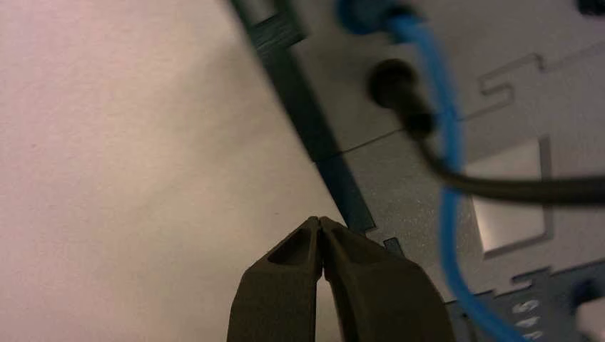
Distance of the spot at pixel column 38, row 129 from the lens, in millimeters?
181
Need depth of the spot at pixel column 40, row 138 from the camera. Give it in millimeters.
184
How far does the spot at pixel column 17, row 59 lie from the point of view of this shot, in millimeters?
160
